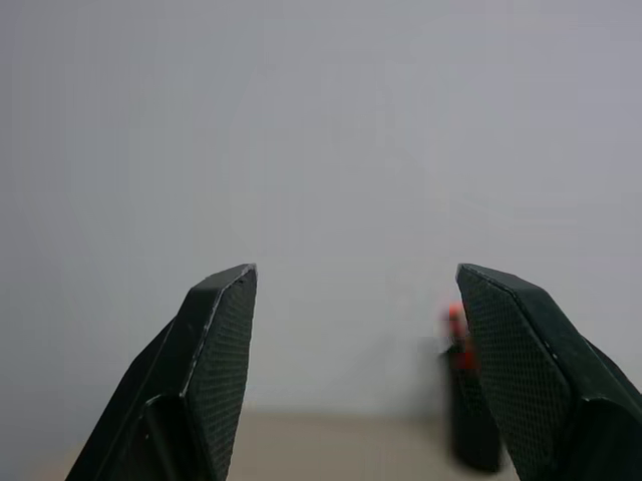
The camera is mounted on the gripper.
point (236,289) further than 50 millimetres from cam Yes
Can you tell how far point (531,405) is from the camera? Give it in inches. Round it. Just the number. 3
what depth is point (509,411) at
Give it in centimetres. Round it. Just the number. 8
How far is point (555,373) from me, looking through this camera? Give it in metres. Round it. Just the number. 0.06
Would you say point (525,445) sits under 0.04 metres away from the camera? No
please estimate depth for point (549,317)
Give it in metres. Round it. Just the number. 0.07
